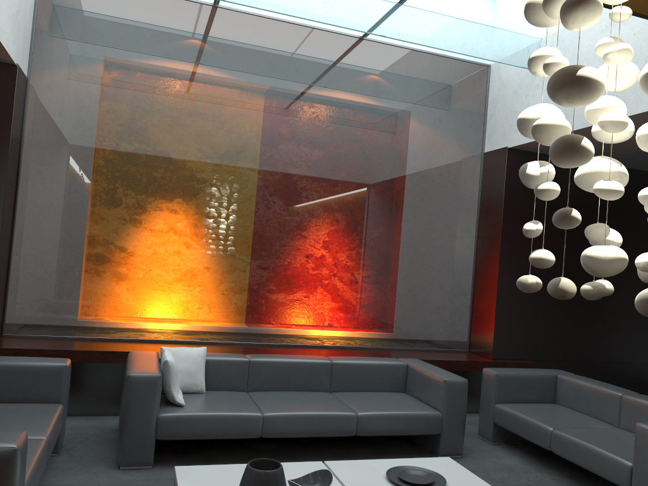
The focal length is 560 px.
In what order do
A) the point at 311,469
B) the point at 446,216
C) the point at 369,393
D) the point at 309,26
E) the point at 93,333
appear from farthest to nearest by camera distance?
1. the point at 446,216
2. the point at 309,26
3. the point at 93,333
4. the point at 369,393
5. the point at 311,469

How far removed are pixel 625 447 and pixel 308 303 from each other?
3230 millimetres

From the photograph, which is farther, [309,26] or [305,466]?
[309,26]

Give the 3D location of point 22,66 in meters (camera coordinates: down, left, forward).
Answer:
(-1.59, 2.71, 5.04)

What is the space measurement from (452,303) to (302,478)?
12.2 feet

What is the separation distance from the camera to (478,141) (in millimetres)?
6796

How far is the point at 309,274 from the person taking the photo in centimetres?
612

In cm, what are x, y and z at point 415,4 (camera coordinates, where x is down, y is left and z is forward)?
(-231, -89, 545)

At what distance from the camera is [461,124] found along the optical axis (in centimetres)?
672

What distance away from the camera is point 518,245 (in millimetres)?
6399

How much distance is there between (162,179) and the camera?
18.5 ft

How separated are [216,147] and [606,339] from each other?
512 centimetres

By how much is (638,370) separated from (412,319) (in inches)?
118

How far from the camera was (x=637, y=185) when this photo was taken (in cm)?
696

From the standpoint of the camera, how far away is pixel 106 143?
215 inches

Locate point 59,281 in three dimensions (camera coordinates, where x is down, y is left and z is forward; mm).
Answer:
(364, 2519, 5338)

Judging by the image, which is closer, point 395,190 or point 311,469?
point 311,469

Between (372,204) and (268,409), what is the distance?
113 inches

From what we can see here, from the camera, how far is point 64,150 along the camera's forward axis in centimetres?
536

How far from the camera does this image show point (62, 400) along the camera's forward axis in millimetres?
4012

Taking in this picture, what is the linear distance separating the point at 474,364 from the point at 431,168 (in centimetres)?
229

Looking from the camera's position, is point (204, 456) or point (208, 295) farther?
point (208, 295)

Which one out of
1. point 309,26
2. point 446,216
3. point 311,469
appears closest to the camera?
point 311,469
